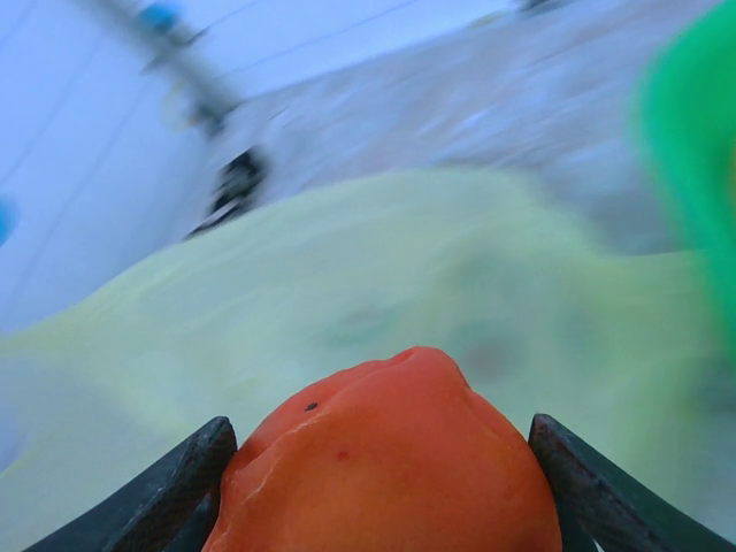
[INFO] distance camera to pixel (179,58): 743 millimeters.
[INFO] pixel (442,528) distance to camera: 66 millimeters.
[INFO] depth reading for pixel (600,475): 66 millimeters.
